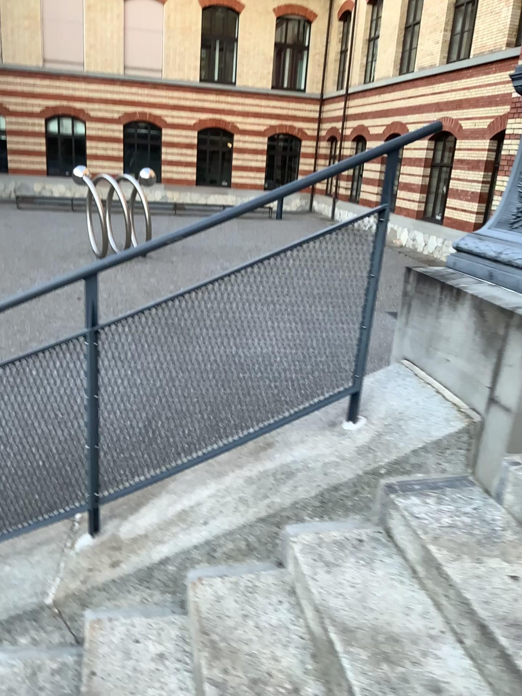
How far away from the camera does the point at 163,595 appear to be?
1.88 meters

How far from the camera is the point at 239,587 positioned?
1.83 m

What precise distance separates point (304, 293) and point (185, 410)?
578 millimetres

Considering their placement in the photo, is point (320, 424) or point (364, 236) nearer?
point (364, 236)

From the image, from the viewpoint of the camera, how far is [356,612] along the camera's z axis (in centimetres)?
157

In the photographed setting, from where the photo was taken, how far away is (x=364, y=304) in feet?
6.68

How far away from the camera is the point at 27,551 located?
2.17m

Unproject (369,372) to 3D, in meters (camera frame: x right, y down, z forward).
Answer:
(0.45, 0.13, 2.40)

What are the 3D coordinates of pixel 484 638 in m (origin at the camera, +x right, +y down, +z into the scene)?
(0.55, 0.73, 1.43)

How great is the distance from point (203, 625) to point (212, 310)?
0.97 m

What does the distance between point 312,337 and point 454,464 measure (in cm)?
64

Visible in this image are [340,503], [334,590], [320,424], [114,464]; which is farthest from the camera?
[320,424]

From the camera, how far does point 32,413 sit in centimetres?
196

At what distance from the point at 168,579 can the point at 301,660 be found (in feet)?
1.69

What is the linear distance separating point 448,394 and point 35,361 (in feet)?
4.78

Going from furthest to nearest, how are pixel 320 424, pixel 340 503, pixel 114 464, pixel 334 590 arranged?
pixel 320 424
pixel 114 464
pixel 340 503
pixel 334 590

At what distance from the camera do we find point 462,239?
2320 millimetres

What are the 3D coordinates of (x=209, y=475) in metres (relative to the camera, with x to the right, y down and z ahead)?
(-0.19, 0.51, 2.20)

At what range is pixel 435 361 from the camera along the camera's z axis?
225 cm

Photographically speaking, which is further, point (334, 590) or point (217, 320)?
point (217, 320)

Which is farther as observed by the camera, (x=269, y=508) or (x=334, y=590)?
(x=269, y=508)

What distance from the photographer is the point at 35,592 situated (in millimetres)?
2018

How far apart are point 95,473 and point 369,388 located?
108 cm
